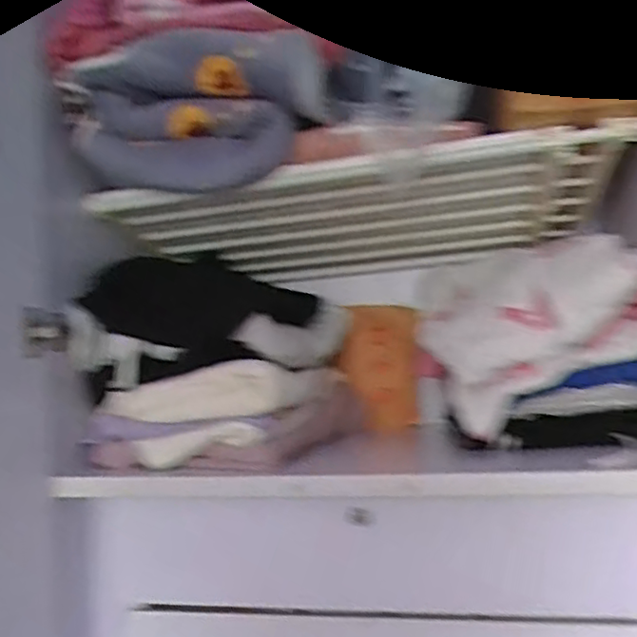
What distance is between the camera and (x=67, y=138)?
2.941ft

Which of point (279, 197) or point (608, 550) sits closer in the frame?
point (608, 550)

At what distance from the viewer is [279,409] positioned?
34.39 inches

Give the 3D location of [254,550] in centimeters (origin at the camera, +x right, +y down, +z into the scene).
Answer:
(-9.2, 33.2, 93.9)

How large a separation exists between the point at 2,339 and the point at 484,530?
66.4 cm

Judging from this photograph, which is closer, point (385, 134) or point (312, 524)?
point (385, 134)

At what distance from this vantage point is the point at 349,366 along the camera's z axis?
1191 millimetres

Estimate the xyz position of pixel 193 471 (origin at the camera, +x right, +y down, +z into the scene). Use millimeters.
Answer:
(-165, 201, 864)

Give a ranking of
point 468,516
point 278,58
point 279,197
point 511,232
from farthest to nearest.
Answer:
point 511,232, point 279,197, point 468,516, point 278,58

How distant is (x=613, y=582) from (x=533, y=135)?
567mm

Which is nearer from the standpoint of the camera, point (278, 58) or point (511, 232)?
point (278, 58)

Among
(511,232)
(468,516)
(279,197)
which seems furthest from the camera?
(511,232)

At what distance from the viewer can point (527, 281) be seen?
2.958 ft

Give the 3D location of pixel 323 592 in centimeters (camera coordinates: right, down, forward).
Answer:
(0.8, 40.4, 96.5)

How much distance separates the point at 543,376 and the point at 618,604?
29.5 cm

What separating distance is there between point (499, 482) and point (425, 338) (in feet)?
0.821

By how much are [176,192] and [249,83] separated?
0.675 ft

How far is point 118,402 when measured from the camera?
866 millimetres

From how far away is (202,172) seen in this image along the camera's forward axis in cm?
96.3

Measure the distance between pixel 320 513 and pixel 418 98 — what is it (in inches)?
23.12

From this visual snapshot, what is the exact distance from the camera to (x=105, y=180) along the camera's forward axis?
91.6 cm

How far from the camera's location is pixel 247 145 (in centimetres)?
95.1

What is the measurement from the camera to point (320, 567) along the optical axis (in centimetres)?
96.1
